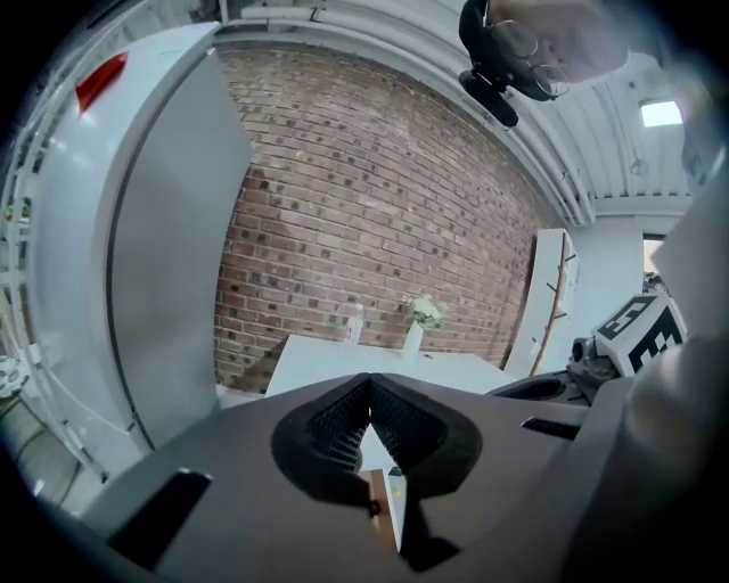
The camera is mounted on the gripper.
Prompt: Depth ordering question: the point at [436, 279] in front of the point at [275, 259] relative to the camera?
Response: no

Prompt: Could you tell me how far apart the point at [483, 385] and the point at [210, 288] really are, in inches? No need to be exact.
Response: 49 inches

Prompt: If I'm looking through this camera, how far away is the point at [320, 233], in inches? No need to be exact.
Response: 28 inches

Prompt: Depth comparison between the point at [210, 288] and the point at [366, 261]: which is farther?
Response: the point at [366, 261]

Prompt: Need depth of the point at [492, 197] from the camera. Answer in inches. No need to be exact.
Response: 38 inches

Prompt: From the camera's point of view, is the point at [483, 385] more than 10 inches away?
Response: yes

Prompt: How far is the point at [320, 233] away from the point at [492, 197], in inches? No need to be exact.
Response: 47 inches

